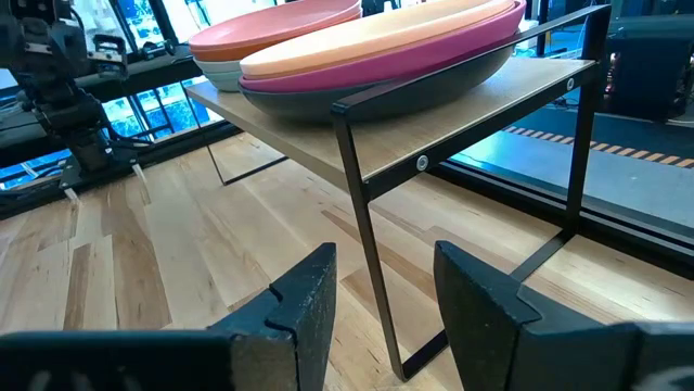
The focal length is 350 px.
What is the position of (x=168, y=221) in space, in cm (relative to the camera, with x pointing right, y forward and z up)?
(-24.7, 46.6, -3.3)

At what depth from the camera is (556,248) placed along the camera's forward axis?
29.8cm

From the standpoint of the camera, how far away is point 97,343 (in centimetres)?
3.4

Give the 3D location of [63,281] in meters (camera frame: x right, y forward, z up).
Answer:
(-0.325, 0.389, -0.096)

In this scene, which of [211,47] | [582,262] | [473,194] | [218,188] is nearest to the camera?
[582,262]

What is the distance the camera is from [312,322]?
0.068 meters

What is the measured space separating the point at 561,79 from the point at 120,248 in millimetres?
486

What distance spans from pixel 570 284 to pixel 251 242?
12.04 inches

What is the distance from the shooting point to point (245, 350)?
3.7cm

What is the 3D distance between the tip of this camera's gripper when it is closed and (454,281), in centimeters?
2.7

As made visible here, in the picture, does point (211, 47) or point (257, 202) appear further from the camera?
point (257, 202)

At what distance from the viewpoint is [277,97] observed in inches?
8.00

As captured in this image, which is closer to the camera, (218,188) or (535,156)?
(218,188)

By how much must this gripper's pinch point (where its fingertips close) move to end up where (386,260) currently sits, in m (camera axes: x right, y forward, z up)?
(0.020, 0.216, -0.040)

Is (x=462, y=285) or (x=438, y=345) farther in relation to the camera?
(x=438, y=345)

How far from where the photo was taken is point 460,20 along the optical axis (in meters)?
0.173

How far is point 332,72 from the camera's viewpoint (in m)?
0.181

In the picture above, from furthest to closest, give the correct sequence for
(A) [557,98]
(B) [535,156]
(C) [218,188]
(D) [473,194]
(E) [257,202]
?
(B) [535,156] > (C) [218,188] > (E) [257,202] > (D) [473,194] > (A) [557,98]

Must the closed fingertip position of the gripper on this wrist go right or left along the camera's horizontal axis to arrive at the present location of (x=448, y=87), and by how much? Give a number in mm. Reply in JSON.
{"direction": "right", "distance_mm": 40}

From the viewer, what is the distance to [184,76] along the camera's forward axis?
98.1cm

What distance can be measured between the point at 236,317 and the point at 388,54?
14.8 centimetres

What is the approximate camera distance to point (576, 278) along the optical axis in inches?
10.50

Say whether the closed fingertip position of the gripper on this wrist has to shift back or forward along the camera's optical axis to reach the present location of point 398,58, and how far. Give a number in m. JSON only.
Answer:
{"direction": "forward", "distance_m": 0.064}

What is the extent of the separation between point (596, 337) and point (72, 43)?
1.942 feet

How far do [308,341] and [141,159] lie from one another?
728mm

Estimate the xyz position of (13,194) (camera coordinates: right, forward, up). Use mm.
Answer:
(-597, 610, 3)

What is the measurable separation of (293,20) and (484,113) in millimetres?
329
